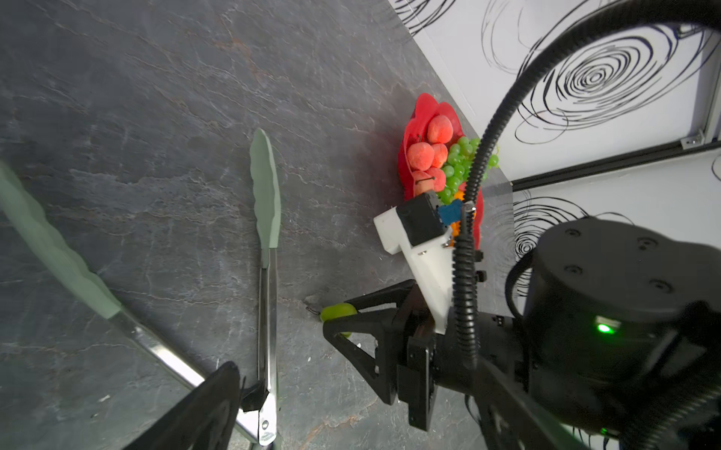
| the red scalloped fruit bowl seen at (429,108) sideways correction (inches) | right: 5 |
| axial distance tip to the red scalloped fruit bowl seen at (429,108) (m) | 0.37 |
